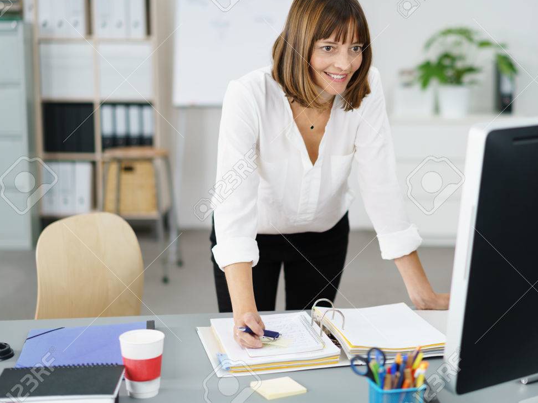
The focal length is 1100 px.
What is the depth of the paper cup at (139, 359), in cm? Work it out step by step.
Opposite edges: (141, 329), (141, 399)
Physical size: about 13.7 cm
Size in pixels = 399 - 329 = 70 px
Depth = focal length * physical size / size in pixels = 1100 * 13.7 / 70 = 215.3 cm
